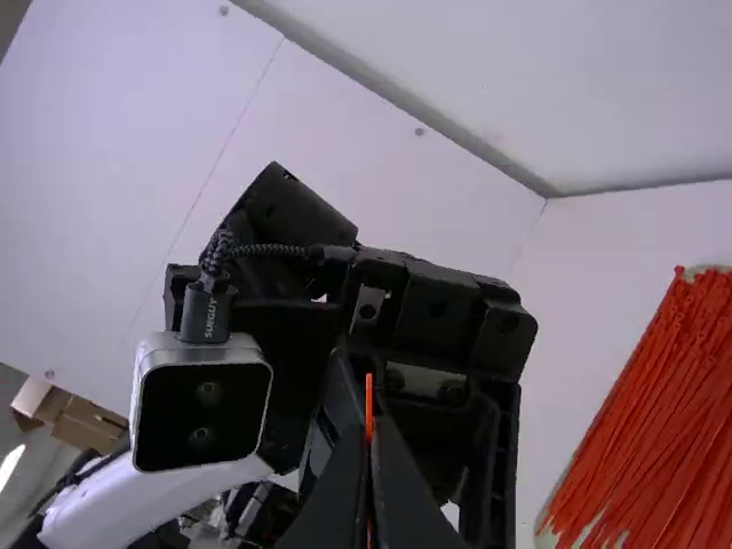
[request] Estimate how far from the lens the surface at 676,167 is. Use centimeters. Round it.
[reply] 61 centimeters
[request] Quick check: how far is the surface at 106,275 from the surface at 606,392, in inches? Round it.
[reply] 32 inches
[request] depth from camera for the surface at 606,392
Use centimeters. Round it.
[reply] 54 centimeters
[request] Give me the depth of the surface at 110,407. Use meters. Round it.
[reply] 0.83 meters
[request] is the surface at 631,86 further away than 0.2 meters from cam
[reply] Yep
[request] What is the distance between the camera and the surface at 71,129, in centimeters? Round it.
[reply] 77 centimeters
